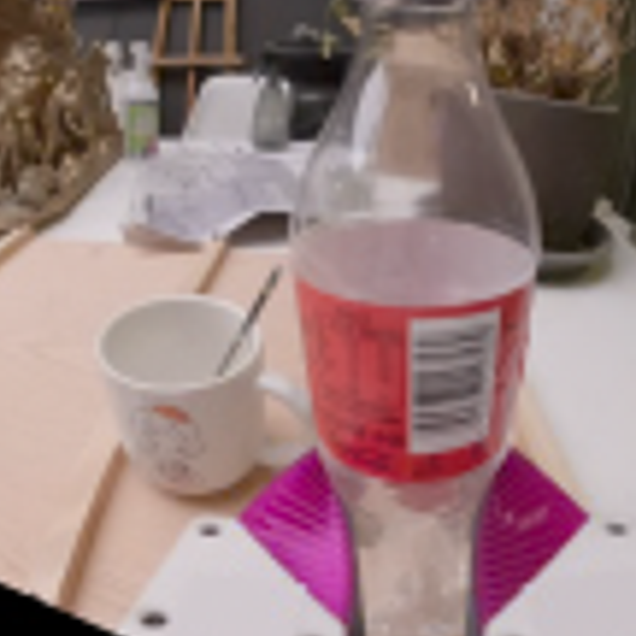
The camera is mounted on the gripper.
<question>Tell me if the surface at (x=385, y=179) is beyond 30 millimetres from the camera. (yes/no)</question>
<answer>yes</answer>
<question>Distance of the surface at (x=167, y=132) from the lens, in mm?</question>
<answer>2460 millimetres.</answer>
<question>What depth would a depth sensor at the camera report for the surface at (x=403, y=409), in mm?</question>
<answer>Depth: 95 millimetres.</answer>
